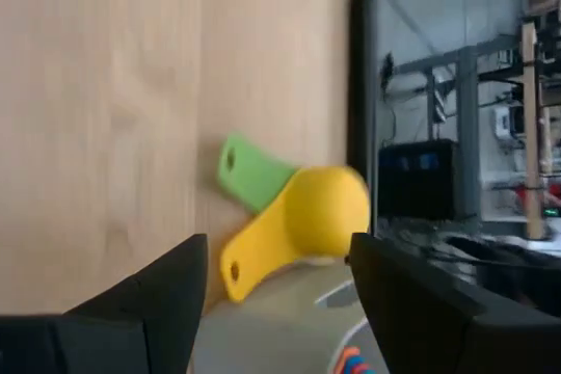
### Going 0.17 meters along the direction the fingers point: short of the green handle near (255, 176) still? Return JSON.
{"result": false}

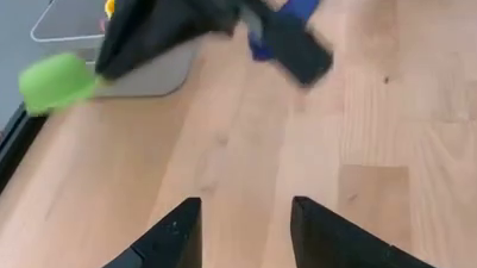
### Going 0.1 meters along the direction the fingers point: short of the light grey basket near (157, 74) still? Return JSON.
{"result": true}

